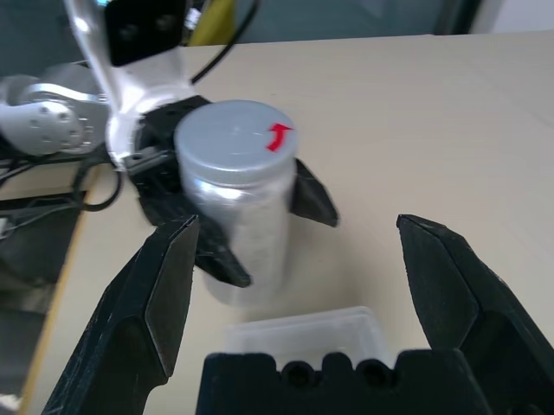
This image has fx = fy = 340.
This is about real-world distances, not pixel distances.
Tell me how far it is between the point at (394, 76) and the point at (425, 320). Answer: roughly 579 millimetres
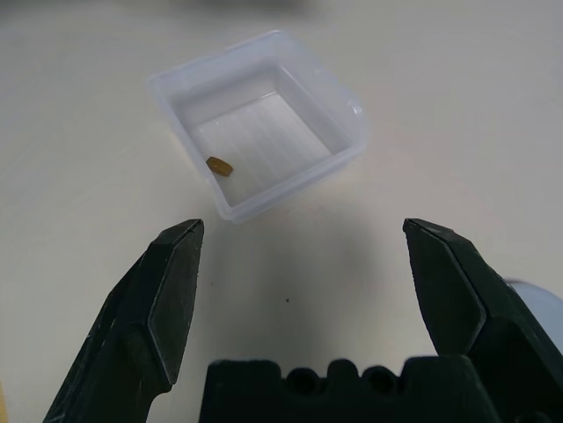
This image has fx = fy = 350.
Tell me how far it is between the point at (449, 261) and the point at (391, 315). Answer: roughly 86 millimetres
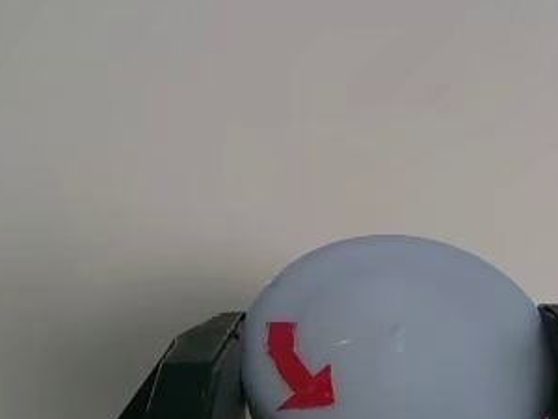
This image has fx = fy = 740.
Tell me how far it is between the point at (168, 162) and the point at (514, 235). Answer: roughly 130 millimetres
